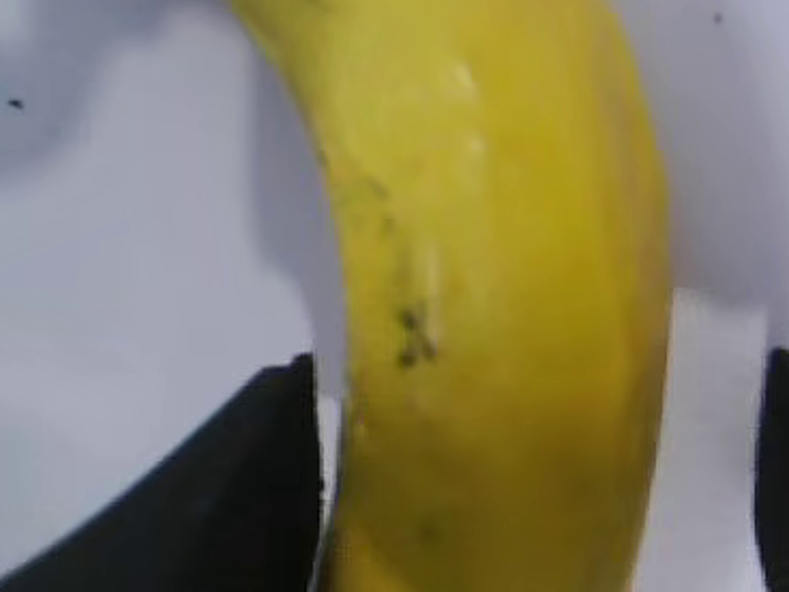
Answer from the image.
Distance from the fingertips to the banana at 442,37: 0.05 m.
